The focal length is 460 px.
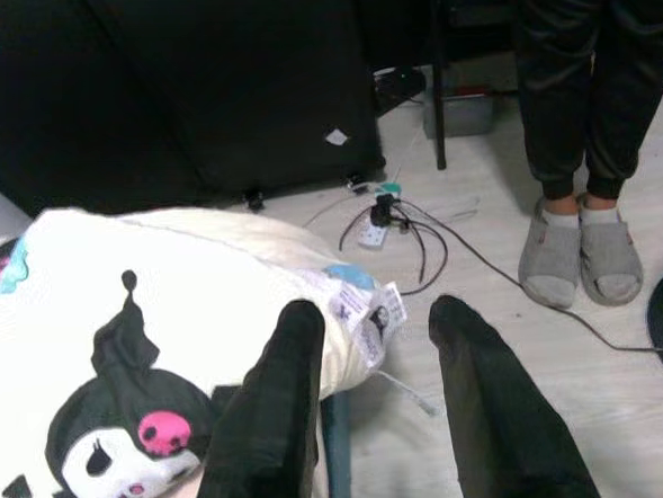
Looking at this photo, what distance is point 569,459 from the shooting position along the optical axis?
0.062 m

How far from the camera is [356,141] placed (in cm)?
108.6

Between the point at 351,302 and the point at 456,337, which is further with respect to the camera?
the point at 351,302

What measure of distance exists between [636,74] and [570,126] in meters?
0.119

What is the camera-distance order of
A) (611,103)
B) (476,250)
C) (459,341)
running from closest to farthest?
(459,341) < (611,103) < (476,250)

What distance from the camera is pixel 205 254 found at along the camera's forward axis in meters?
0.433

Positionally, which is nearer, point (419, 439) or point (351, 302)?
point (351, 302)

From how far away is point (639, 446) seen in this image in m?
0.728

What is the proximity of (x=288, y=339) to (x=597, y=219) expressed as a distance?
98.2cm

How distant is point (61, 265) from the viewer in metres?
0.464

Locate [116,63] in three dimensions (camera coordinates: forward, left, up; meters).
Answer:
(0.910, 0.421, 0.363)

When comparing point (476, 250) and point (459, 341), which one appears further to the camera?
point (476, 250)

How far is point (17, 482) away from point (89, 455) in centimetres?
5.5

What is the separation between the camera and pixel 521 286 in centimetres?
94.3

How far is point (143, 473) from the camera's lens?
376 mm

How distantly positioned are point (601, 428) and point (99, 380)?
30.33 inches

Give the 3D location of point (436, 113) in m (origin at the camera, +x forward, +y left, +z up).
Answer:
(1.115, -0.256, 0.331)

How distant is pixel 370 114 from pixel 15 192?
2.914ft

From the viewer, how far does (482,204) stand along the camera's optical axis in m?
1.090

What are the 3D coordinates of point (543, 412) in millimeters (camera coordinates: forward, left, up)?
(67, -31, -24)

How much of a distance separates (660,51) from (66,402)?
88.9cm

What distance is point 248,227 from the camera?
1.999 ft

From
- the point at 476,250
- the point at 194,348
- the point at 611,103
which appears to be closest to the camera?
the point at 194,348
